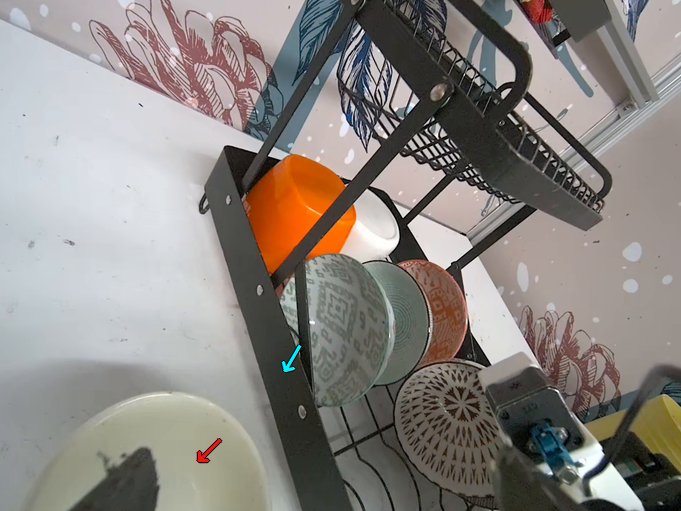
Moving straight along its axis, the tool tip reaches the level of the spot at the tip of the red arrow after 7.7 centimeters.
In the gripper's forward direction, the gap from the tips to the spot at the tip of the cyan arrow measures 13.7 centimeters.
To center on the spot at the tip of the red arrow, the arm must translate left.
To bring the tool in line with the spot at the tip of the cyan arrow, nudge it left.
